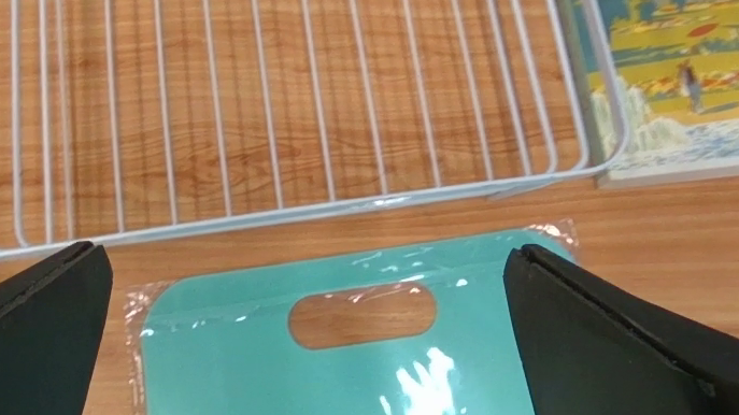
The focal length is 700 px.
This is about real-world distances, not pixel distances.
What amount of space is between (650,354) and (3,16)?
46.1 cm

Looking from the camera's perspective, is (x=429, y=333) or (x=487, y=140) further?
(x=487, y=140)

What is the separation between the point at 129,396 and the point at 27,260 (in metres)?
0.102

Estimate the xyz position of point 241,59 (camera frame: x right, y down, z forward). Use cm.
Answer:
(-8.1, -9.4, 43.1)

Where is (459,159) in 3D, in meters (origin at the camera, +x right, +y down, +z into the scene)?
(0.053, -0.029, 0.421)

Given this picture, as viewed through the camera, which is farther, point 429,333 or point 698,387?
point 429,333

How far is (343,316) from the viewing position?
0.397 meters

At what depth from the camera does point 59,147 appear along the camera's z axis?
412mm

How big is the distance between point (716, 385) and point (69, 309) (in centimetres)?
10.4

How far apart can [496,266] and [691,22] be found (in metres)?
0.185

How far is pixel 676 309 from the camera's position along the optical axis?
0.406 m

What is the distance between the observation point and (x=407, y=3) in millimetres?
441

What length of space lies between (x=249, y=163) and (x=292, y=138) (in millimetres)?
31

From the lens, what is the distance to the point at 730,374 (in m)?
0.081

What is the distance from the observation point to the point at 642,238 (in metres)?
0.415

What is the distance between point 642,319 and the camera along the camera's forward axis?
0.103m

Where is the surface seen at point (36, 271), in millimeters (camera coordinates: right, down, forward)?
(-60, 12, 120)

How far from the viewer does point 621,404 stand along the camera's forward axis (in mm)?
99

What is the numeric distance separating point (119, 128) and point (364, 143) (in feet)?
0.497

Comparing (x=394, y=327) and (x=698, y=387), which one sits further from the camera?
(x=394, y=327)

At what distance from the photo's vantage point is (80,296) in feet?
0.428

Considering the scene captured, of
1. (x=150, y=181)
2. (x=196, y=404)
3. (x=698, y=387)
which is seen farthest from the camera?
(x=150, y=181)

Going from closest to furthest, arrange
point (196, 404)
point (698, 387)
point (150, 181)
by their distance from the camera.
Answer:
1. point (698, 387)
2. point (196, 404)
3. point (150, 181)
